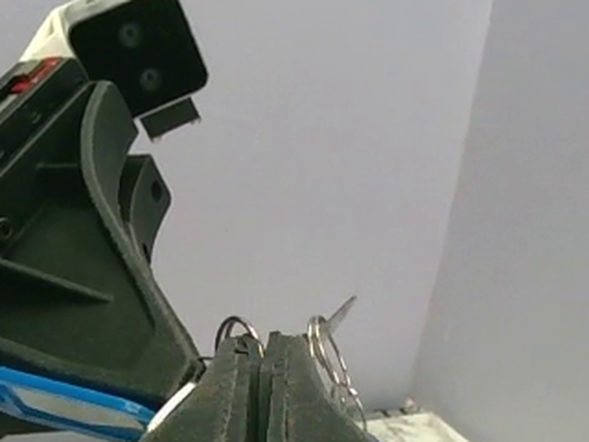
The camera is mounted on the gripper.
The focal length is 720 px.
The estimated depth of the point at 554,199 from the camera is 81cm.
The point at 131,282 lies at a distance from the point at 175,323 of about 2cm.
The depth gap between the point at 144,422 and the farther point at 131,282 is 3cm.
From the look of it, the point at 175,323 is 16cm from the camera.
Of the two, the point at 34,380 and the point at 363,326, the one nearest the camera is the point at 34,380.
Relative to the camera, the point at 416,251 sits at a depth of 95cm.
